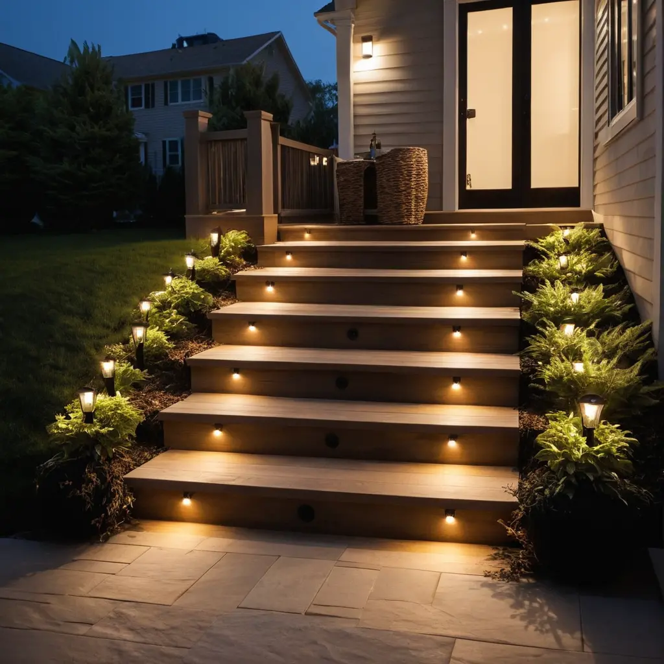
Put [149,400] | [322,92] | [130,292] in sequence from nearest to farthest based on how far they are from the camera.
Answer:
1. [149,400]
2. [130,292]
3. [322,92]

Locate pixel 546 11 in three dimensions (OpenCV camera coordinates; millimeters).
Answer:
(2232, -3329, 7977)

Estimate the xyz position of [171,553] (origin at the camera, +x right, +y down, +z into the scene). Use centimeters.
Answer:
(-76, 104, 362)

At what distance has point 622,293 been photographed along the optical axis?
16.3ft

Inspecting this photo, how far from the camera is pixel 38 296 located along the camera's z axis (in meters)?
5.99

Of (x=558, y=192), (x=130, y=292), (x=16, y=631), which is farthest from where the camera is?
(x=558, y=192)

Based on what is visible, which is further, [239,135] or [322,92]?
[322,92]

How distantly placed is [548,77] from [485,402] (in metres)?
5.15

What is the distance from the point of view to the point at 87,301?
5945 millimetres

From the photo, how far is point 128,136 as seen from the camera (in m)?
14.3

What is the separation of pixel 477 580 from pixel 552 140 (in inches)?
246

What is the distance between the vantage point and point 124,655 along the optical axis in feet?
9.00

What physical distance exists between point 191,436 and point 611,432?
2.31m

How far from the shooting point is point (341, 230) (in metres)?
6.79

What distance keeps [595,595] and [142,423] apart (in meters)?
2.67

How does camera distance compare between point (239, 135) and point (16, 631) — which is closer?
point (16, 631)

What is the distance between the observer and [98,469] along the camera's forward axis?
3.92 metres

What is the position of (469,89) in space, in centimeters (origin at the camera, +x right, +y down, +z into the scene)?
(152, -269, 850)

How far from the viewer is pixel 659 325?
160 inches

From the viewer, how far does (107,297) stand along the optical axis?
603cm

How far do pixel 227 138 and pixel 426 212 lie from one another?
81.8 inches

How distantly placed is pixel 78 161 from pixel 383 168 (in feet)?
27.8

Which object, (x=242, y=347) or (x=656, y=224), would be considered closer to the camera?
(x=656, y=224)
